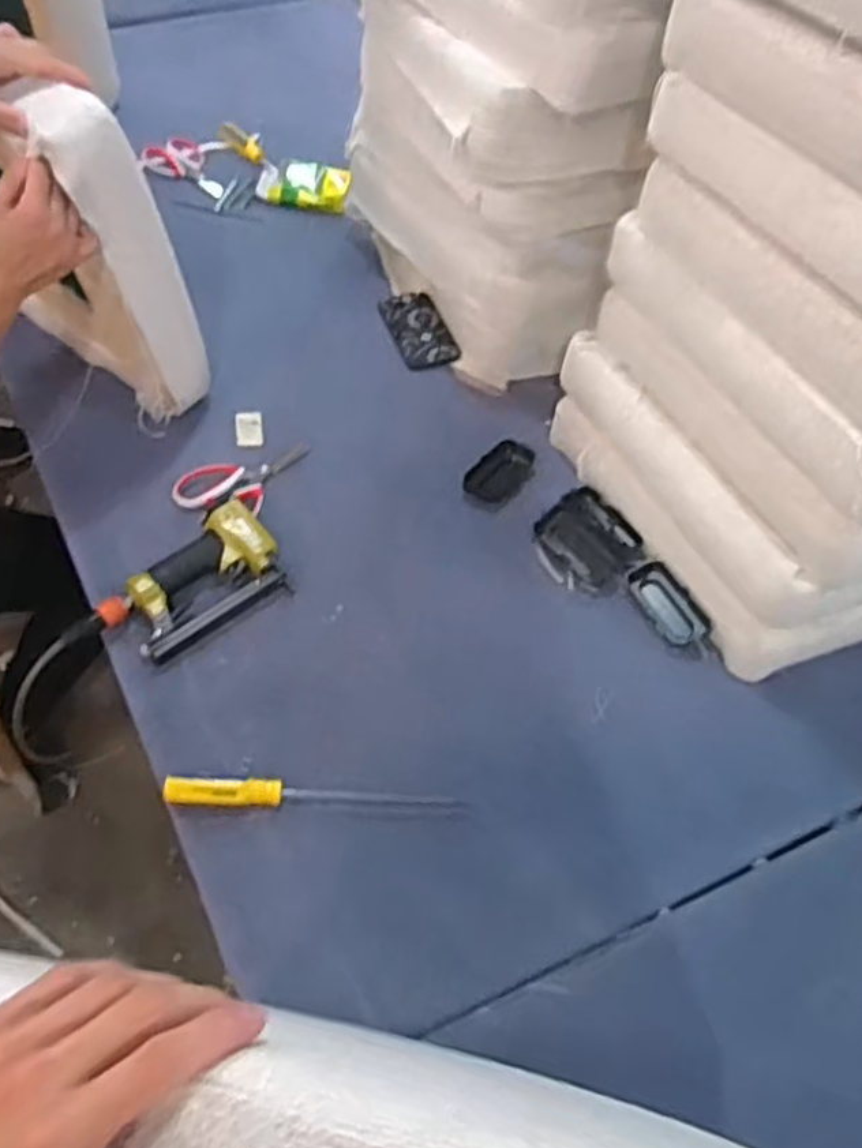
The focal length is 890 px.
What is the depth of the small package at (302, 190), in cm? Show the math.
Edge pixels: (257, 180), (348, 192)
Real size across the view ≈ 15.9 cm
Size in pixels = sqrt((348 - 257)^2 + (192 - 180)^2) = 92 px
Depth = focal length * real size / size in pixels = 890 * 15.9 / 92 = 153.8 cm
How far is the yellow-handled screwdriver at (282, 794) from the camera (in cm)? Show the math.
Edge pixels: (162, 794), (460, 800)
Real size across the view ≈ 29.9 cm
Size in pixels = sqrt((460 - 162)^2 + (800 - 794)^2) = 298 px
Depth = focal length * real size / size in pixels = 890 * 29.9 / 298 = 89.3 cm
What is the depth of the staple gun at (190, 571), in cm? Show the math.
Edge pixels: (105, 631), (250, 509)
Real size across the view ≈ 21.8 cm
Size in pixels = sqrt((250 - 105)^2 + (631 - 509)^2) = 189 px
Depth = focal length * real size / size in pixels = 890 * 21.8 / 189 = 102.7 cm
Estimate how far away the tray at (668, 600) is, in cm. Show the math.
Edge pixels: (637, 567), (699, 649)
Real size across the view ≈ 12.0 cm
Size in pixels = sqrt((699 - 637)^2 + (649 - 567)^2) = 103 px
Depth = focal length * real size / size in pixels = 890 * 12.0 / 103 = 103.7 cm
